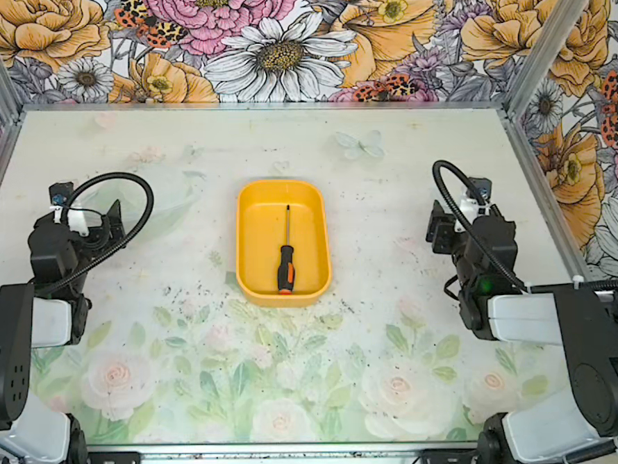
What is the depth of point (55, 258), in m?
0.708
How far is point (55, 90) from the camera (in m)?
1.250
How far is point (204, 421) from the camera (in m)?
0.810
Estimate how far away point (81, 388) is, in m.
0.837
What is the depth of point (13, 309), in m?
0.502
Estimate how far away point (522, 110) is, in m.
1.256
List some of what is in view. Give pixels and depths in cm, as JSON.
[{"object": "orange black handled screwdriver", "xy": [286, 271], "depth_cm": 93.1}, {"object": "yellow plastic bin", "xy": [260, 203], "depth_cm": 103.5}]
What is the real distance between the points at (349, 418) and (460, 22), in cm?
80.1
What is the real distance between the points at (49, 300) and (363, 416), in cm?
50.8
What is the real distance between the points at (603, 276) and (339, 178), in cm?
51.8
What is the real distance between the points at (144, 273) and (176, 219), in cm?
12.7
